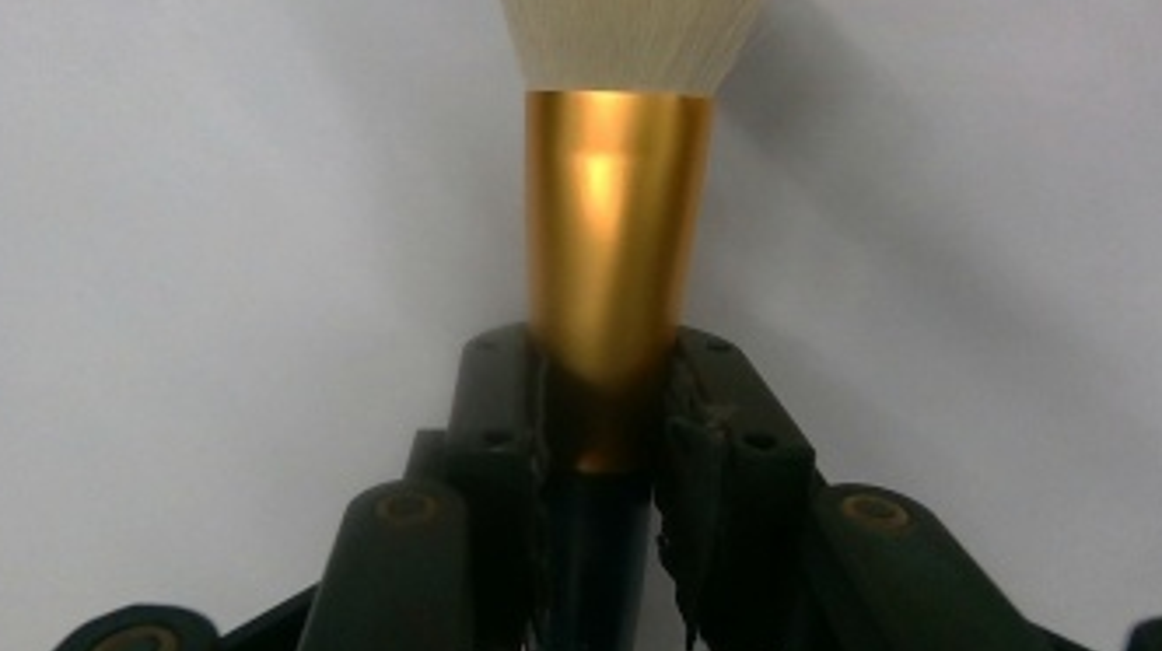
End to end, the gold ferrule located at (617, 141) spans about 4.0 centimetres.
